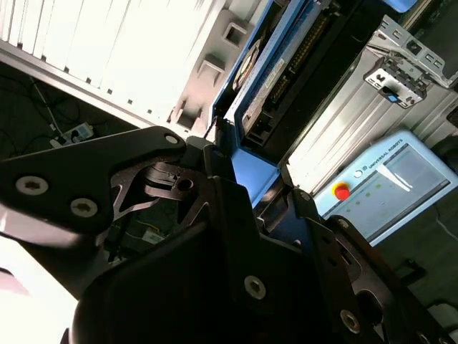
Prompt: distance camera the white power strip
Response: approx. 56.4 in

